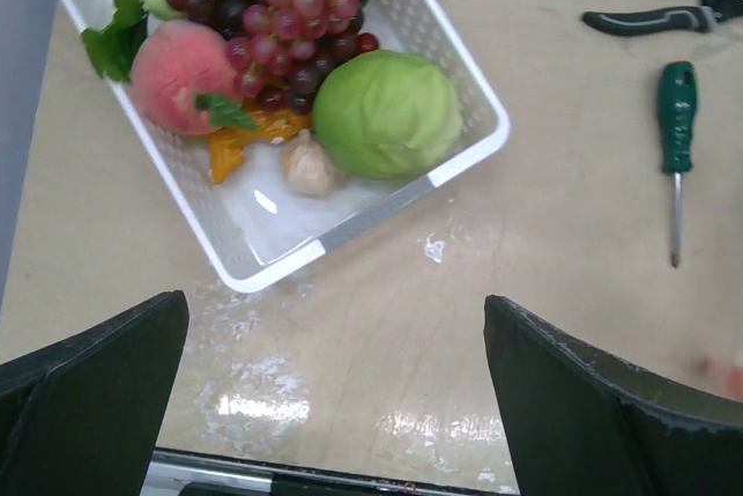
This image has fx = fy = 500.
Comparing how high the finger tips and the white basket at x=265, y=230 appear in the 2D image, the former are lower.
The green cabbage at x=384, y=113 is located 18.0 cm from the end effector's fingertips.
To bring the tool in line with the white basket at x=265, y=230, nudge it left.
